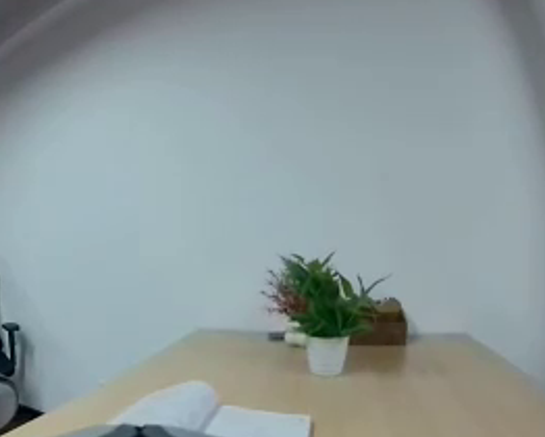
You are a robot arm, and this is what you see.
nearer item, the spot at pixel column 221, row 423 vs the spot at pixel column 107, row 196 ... The spot at pixel column 221, row 423.
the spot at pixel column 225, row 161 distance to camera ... 40.1 in.
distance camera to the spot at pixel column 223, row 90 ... 41.2 in.
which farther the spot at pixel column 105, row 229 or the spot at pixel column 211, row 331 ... The spot at pixel column 105, row 229.
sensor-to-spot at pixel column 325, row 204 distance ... 37.3 in.
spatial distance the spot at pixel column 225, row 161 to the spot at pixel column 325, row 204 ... 13.1 in.
